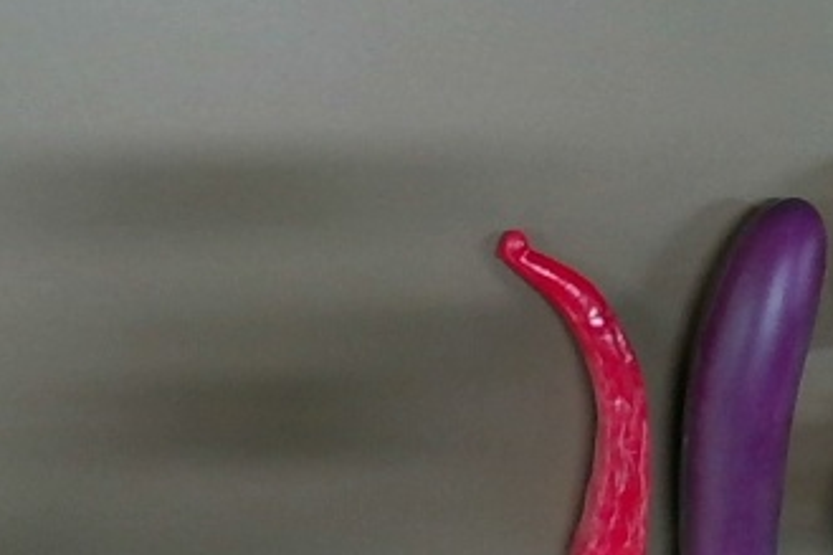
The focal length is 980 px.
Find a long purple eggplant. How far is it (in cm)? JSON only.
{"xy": [755, 325], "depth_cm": 35.8}
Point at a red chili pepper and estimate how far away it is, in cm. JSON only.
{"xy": [611, 541], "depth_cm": 38.8}
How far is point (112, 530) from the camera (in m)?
0.394
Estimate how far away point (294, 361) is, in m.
0.381
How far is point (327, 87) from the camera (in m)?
0.356
